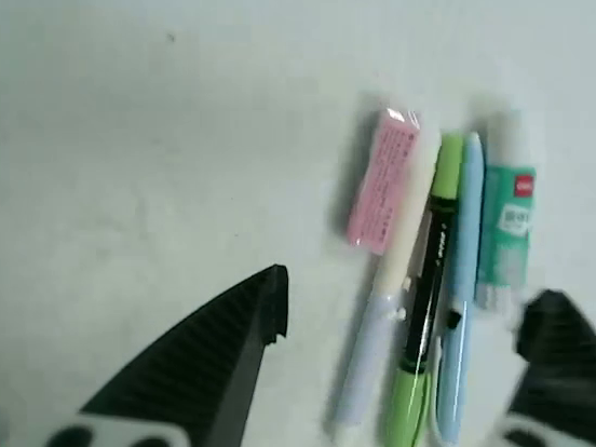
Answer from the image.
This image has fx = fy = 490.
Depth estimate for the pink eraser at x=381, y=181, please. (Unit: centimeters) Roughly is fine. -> 22 cm
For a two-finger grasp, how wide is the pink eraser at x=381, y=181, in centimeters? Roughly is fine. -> 2 cm
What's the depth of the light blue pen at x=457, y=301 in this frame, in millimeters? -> 225 mm
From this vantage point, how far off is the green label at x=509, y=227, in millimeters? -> 214 mm
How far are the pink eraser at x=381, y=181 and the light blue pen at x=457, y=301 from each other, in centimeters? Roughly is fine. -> 7 cm
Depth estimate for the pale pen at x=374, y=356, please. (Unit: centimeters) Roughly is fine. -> 23 cm
